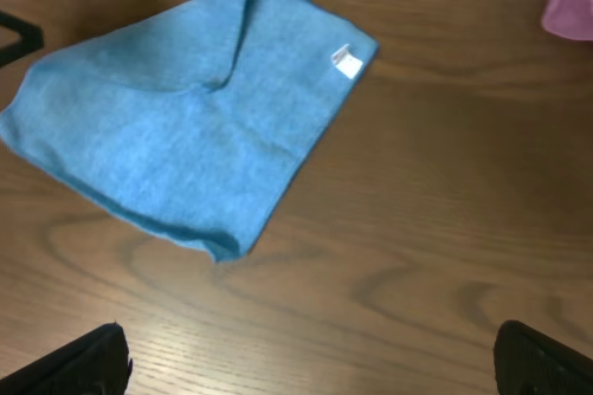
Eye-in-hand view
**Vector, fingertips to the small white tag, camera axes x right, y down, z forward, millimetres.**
(42, -183, 289)

